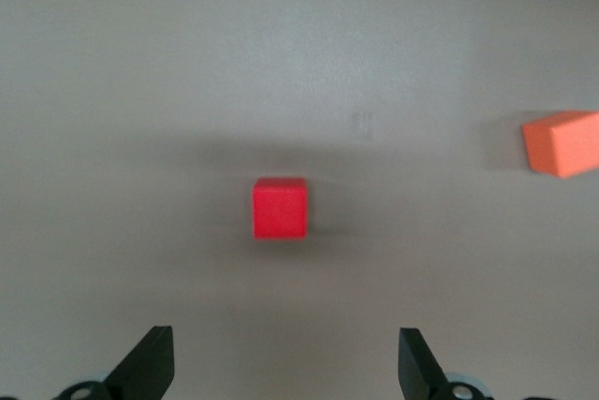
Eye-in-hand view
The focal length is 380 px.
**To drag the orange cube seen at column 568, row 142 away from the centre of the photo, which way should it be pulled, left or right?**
right

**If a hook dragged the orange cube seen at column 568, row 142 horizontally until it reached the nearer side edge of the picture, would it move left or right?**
right

